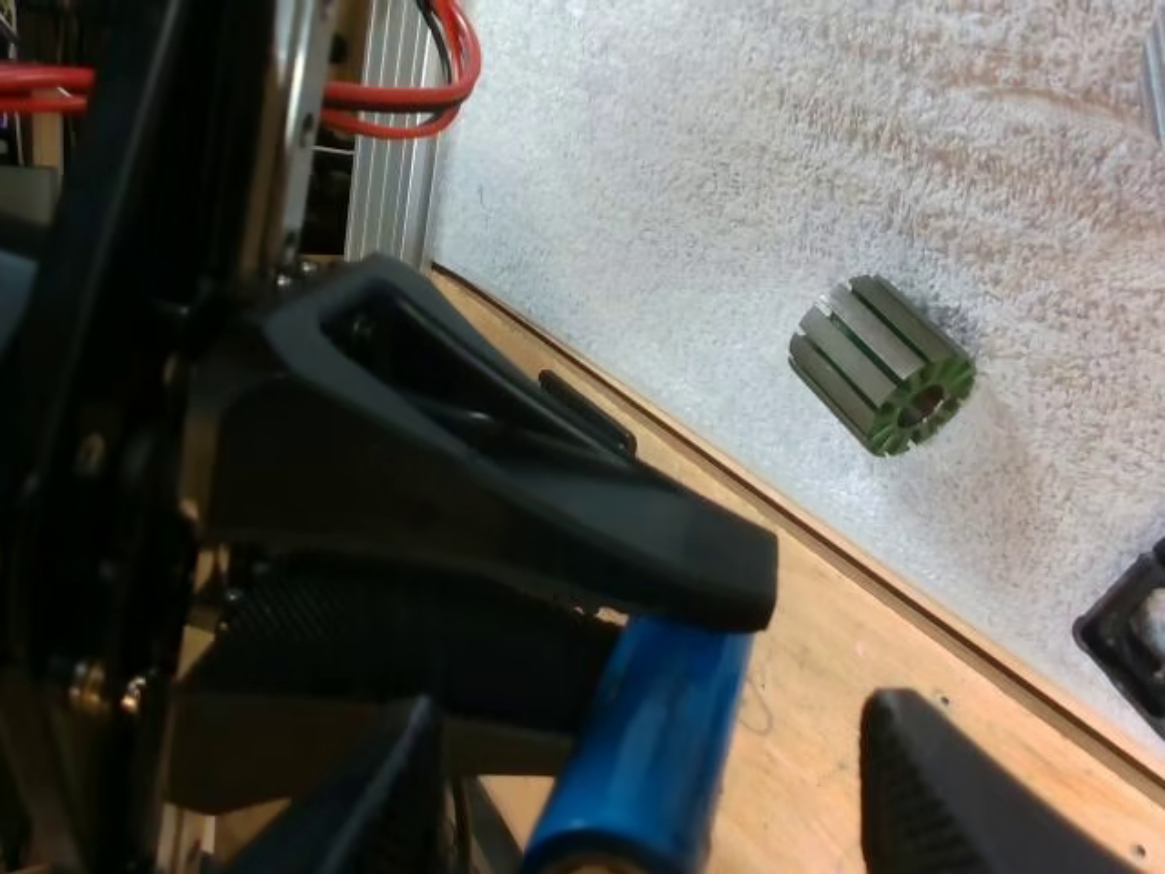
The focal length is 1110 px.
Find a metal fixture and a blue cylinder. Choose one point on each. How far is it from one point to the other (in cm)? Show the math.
Metal fixture: at (883, 368), depth ~ 32.1 cm
Blue cylinder: at (632, 800), depth ~ 10.3 cm
Gap across the image ~ 9.8 cm
Depth gap = 32.1 - 10.3 = 21.8 cm
Distance = sqrt(gap across the image**2 + depth gap**2) = sqrt(9.8**2 + 21.8**2) = 23.9 cm
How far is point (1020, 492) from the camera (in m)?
0.328
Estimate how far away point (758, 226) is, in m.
0.408
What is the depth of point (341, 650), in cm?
15.8
